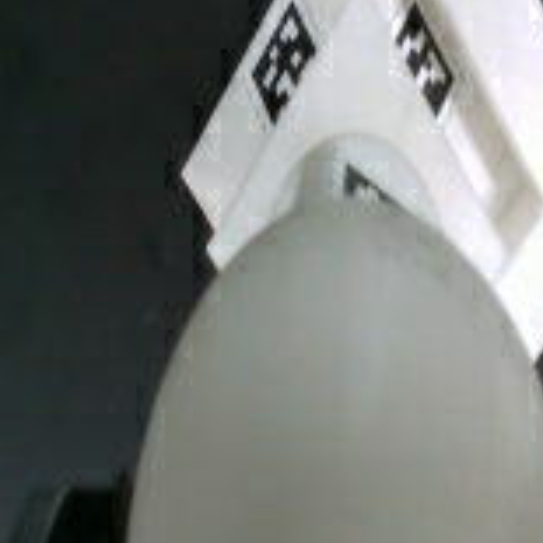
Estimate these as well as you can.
Prompt: Which has the larger depth value, the spot at (404,464) or the spot at (68,418)?
Response: spot at (68,418)

Prompt: Please report the distance between the lens and the spot at (253,12). Report lengths in inches. Just the number.
Response: 7.7

Prompt: What is the depth value of the spot at (138,197)? Report lengths in inches. Just the number.
Response: 8.4

Prompt: please estimate depth for the spot at (485,429)
Report lengths in inches. Just the number.
Response: 2.6

Prompt: Can you tell if the spot at (225,15) is more than 10 inches away from the camera? Yes or no?
Response: No.

Prompt: Is the spot at (313,541) out past 6 inches from the camera? Yes or no?
Response: No.

